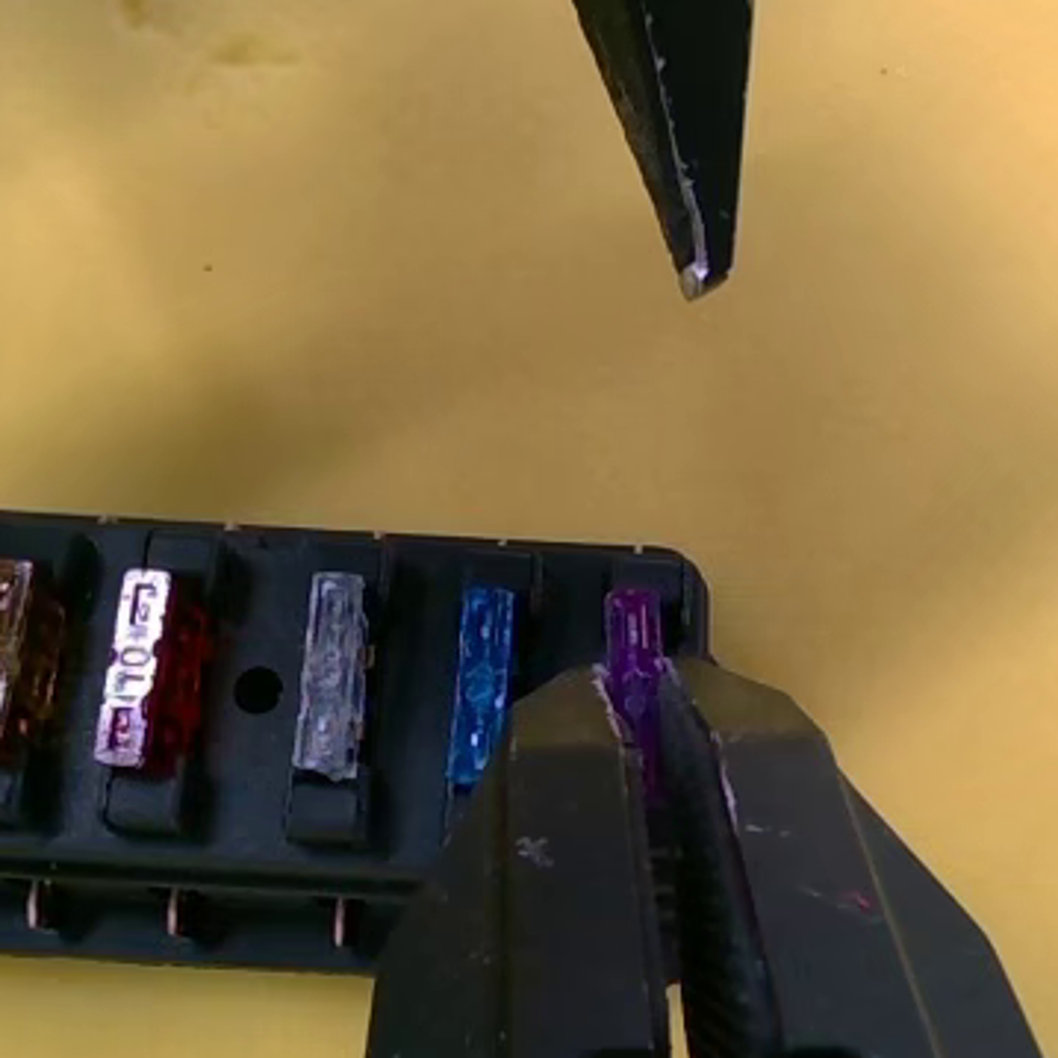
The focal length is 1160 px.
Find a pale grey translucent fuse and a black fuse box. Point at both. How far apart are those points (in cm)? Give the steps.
Pale grey translucent fuse: pixel (331, 720), depth ≈ 12.1 cm
Black fuse box: pixel (219, 859), depth ≈ 12.2 cm
Gap in the image plane ≈ 1.9 cm
Depth gap = 12.2 - 12.1 = 0.1 cm
Distance = √(gap in the image plane² + depth gap²) = √(1.9² + 0.1²) = 1.9 cm
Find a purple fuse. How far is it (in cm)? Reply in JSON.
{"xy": [632, 614], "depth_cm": 12.0}
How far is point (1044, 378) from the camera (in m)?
0.165
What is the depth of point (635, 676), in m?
0.105
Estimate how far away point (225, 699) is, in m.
0.128
